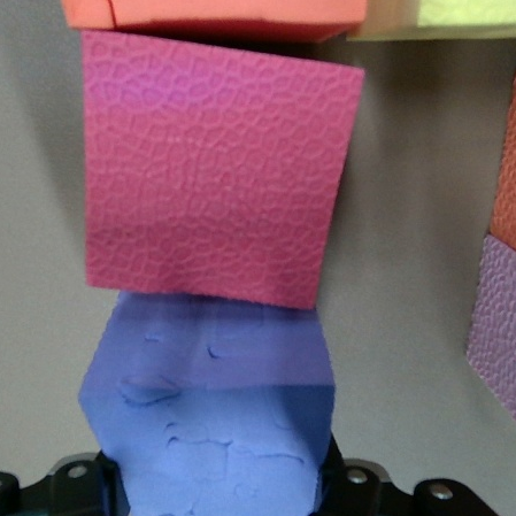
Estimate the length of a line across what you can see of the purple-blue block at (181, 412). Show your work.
True size ≈ 6.2 cm
Edges: (82, 410), (331, 416)
Size in the image = √((331 − 82)² + (416 − 410)²) = 249 px
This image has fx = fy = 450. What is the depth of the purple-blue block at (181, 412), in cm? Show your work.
Depth = focal length × true size / size in the image = 450 × 6.2 / 249 = 11.2 cm
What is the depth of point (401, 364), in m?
0.200
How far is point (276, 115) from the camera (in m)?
0.098
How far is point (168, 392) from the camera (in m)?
0.107
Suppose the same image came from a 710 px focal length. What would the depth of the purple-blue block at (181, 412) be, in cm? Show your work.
Depth = focal length × true size / size in the image = 710 × 6.2 / 249 = 17.7 cm
